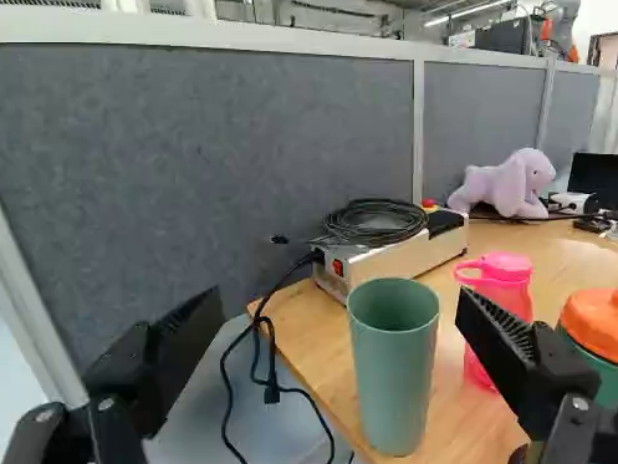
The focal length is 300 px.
Given a 100 millimeters finger opening, is the plain green cup narrow enough?
Answer:
Yes
Given the pink bottle, is the plain green cup left or right of it in the image?
Answer:
Left
Pick the plush toy as your reference: is the plain green cup to the left or to the right in the frame?
Answer:
Left
i need to know: does the plain green cup go farther from the camera or closer to the camera when it's moved to the plush toy?
Answer:
Farther
The plush toy is staying where it is; to get the pink bottle there, must it go farther from the camera or closer to it?
Answer:
Farther
For moving the pink bottle to the plush toy, state the direction in the image: up or down.
Answer:
Up
To drag the plain green cup across to the plush toy, does it go up or down in the image?
Answer:
Up
